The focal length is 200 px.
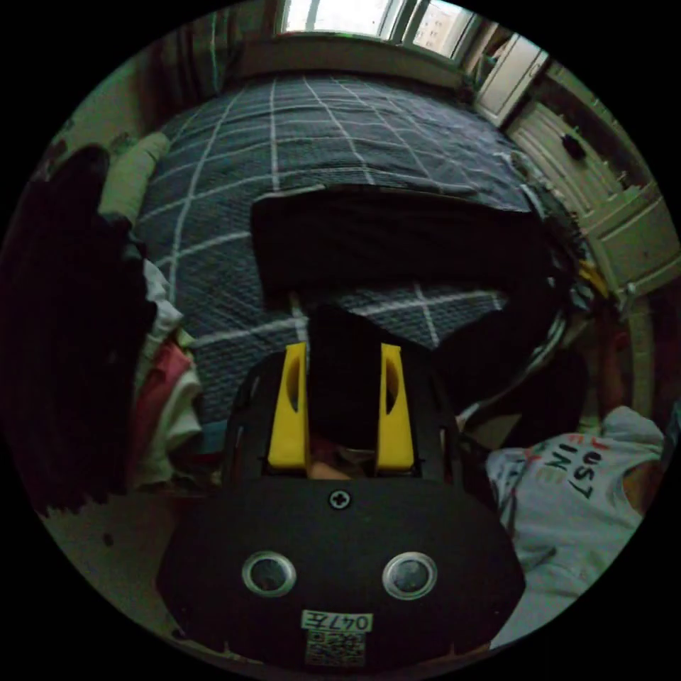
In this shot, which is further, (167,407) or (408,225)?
(408,225)

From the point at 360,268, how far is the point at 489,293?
323 mm

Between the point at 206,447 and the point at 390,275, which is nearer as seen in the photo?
the point at 206,447

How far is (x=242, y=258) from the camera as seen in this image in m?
0.32

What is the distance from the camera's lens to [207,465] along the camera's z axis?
256 mm

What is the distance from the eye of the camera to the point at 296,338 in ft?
1.00

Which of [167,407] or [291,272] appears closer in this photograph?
[167,407]

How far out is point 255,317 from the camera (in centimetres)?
30.5

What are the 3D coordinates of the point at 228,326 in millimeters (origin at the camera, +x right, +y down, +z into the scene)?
(-187, -32, 297)

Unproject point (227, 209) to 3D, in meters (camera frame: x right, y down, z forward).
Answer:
(-0.256, -0.302, 0.339)

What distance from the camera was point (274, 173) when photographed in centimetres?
37.3

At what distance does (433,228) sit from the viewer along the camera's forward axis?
0.39m

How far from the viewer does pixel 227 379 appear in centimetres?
28.0

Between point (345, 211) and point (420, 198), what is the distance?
215 millimetres

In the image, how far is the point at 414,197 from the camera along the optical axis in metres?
0.40

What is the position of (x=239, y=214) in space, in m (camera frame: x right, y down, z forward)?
(-0.221, -0.280, 0.340)

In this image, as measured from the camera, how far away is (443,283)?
1.226ft

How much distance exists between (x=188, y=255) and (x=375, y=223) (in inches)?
15.38

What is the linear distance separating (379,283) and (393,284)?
26 mm

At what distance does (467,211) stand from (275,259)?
55.5cm

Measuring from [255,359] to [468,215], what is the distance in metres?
0.66
